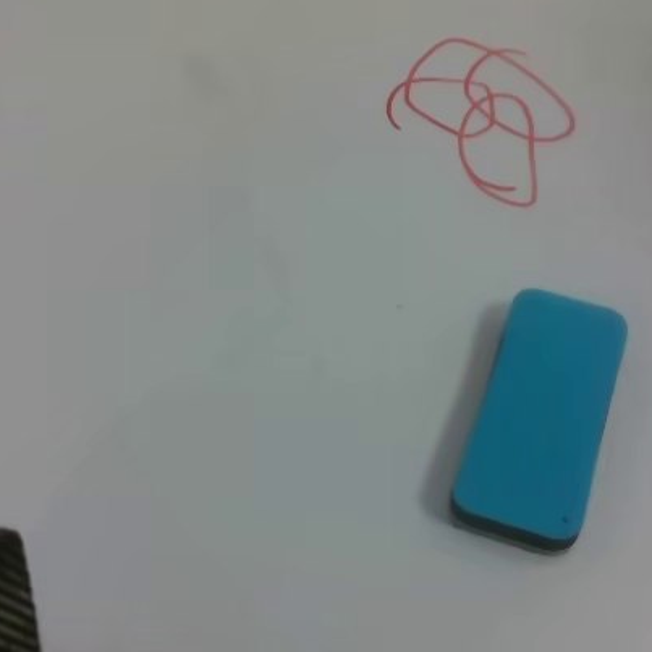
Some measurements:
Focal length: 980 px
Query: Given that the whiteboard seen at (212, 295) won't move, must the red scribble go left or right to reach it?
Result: left
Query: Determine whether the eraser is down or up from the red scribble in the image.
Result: down
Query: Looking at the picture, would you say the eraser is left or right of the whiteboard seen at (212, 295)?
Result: right
